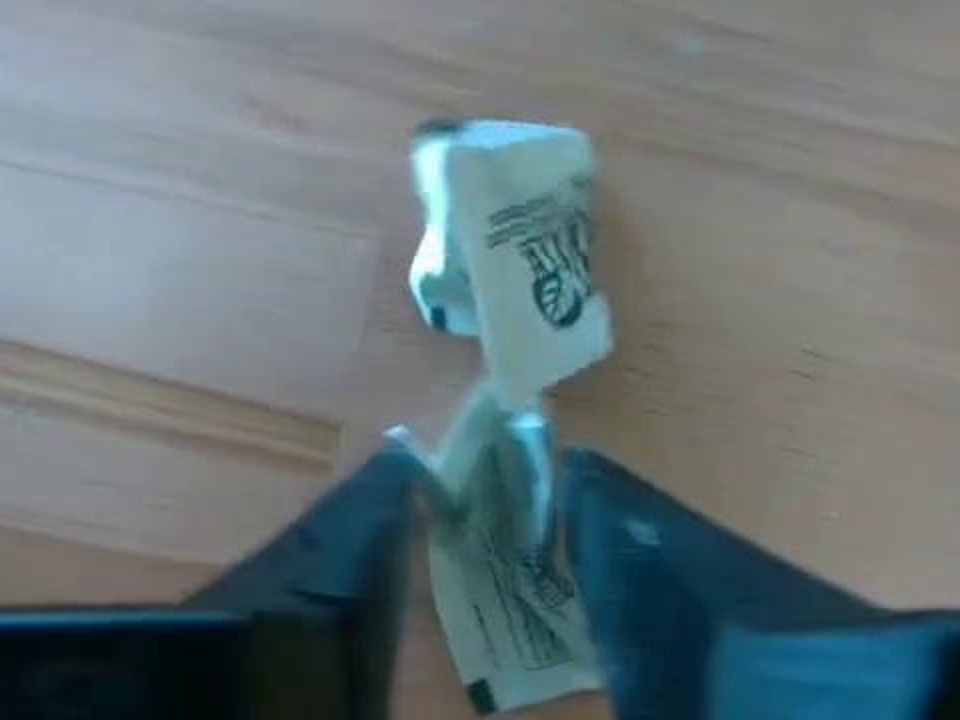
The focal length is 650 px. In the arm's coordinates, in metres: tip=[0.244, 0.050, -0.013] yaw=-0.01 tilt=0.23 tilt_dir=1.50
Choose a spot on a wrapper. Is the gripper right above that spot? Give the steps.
Wrapper: pixel (503, 525)
Where the gripper would land: (494, 479)
Gap right in the picture ≈ 0.000 m
Gap up in the picture ≈ -0.002 m
Picture right, in the arm's axes = (cos(yaw), sin(yaw)) = (cos(-0.01), sin(-0.01)) = (1.000, -0.010)
Picture up, in the arm's axes = (-sin(yaw), cos(yaw)) = (0.010, 1.000)
Move = gap right * picture right + gap up * picture up = 0.000 * (1.000, -0.010) + (-0.002) * (0.010, 1.000) = (0.000, -0.002) m
Target = tip + move = (0.244, 0.050) + (0.000, -0.002) = (0.244, 0.048) m
Distance to move = sqrt(0.000^2 + (-0.002)^2) = 0.002 m
Lined up (within 0.02 m)? 0.002 < 0.02, so yes
